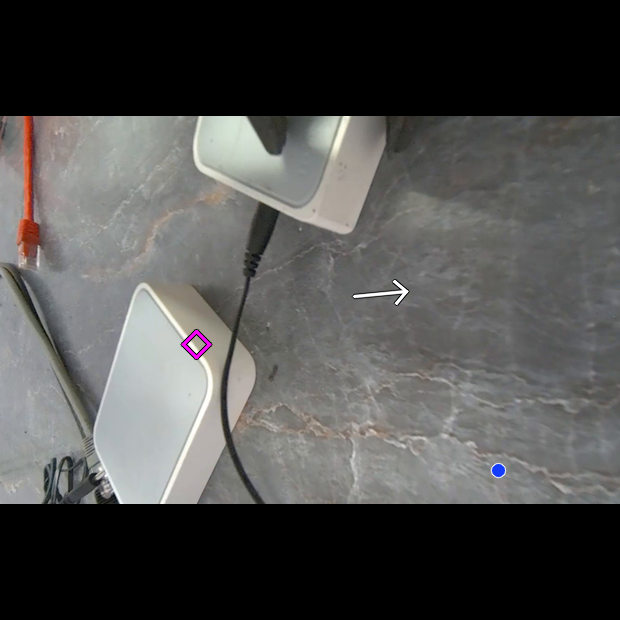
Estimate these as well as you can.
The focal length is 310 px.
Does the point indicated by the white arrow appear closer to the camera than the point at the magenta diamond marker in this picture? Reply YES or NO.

YES.

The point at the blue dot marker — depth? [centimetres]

8.2

